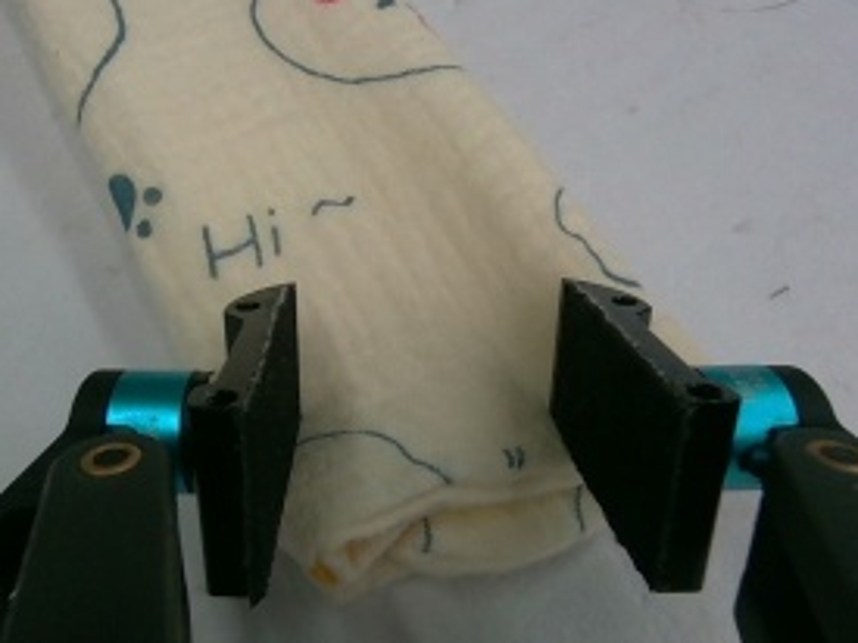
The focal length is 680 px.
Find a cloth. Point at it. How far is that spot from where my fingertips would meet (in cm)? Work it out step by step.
Where the fingertips would meet: pixel (411, 354), depth: about 11.2 cm
Cloth: pixel (316, 163), depth: about 12.5 cm
Ahead = object depth - fingertip depth = 12.5 - 11.2 = 1.3 cm
Right of the fingertips: about -1.6 cm
Down from the fingertips: about -3.4 cm
Total distance = sqrt(ahead^2 + right^2 + down^2) = sqrt(1.3^2 + (-1.6)^2 + (-3.4)^2) = 4.0 cm
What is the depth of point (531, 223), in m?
0.108
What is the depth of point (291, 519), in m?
0.089
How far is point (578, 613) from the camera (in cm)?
9.8
